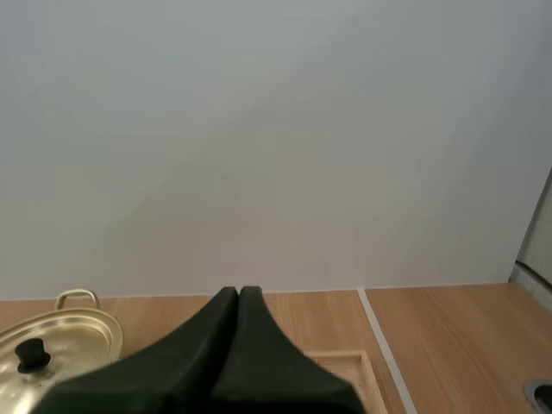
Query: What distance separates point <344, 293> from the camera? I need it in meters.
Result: 0.561
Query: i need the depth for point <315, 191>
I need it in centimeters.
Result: 48.7
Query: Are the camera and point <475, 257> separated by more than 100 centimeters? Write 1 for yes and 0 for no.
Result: 0
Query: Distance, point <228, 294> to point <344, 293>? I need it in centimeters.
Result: 48.6
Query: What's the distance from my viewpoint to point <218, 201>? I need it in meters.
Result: 0.488
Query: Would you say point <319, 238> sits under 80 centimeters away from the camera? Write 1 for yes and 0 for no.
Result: 1
